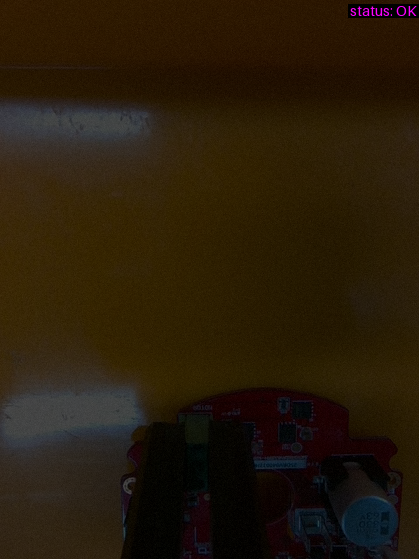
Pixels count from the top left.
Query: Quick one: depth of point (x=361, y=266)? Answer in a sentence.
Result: The camera is separated from point (x=361, y=266) by 99 mm.
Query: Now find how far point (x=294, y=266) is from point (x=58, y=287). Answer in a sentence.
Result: Going straight from point (x=58, y=287) to point (x=294, y=266) covers 68 mm.
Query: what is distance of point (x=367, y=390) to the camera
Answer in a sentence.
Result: Relative to the camera, point (x=367, y=390) sits at a depth of 111 mm.
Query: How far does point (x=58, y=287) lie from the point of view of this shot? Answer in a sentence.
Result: The depth of point (x=58, y=287) is 99 mm.
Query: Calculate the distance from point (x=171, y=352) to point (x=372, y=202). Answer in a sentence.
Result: The actual distance between point (x=171, y=352) and point (x=372, y=202) is close to 73 mm.
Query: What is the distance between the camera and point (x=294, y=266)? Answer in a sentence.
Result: Point (x=294, y=266) has a depth from the camera of 98 mm.
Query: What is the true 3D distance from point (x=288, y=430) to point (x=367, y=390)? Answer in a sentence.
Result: A straight line from point (x=288, y=430) to point (x=367, y=390) would be 29 mm long.
